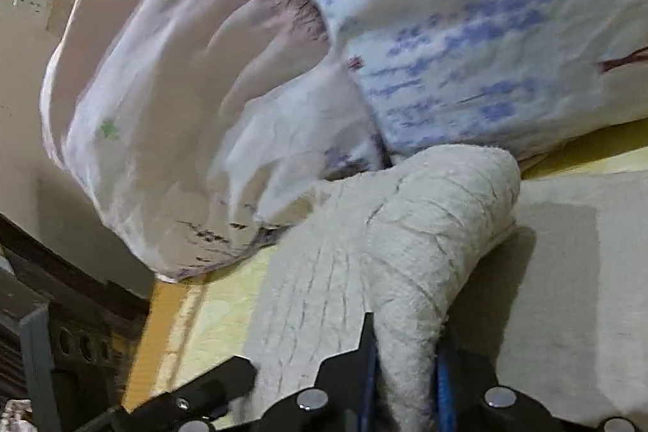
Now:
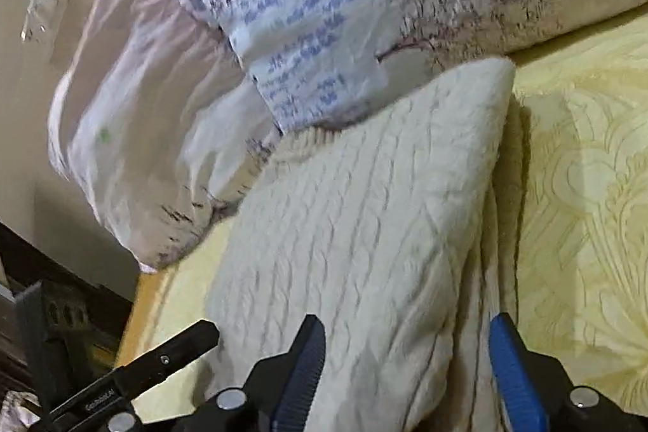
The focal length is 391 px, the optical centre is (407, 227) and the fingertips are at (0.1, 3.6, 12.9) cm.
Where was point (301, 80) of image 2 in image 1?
[452, 75]
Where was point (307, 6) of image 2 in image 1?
out of view
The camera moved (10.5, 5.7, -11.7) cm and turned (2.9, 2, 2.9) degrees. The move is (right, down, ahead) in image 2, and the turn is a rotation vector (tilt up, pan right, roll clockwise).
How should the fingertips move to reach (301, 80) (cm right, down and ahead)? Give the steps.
Same point in image 1: (452, 75)
Lens distortion: too large to triangulate
Depth by eye ~ 31.2 cm
Right of the camera ~ -9.2 cm
Down from the camera ~ -12.7 cm
Offset = (right, down, depth) - fingertips = (-9.2, -12.7, 31.2) - (0.1, 3.6, 12.9) = (-9.3, -16.3, 18.3) cm
Between the fingers? no
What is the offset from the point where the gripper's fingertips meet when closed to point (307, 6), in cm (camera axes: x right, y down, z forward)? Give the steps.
Same point in image 1: out of view, so can't triangulate
Depth by eye ~ 25.6 cm
Right of the camera ~ -7.6 cm
Down from the camera ~ -16.8 cm
Offset = (right, down, depth) - fingertips = (-7.6, -16.8, 25.6) - (0.1, 3.6, 12.9) = (-7.7, -20.4, 12.7) cm
Between the fingers? no
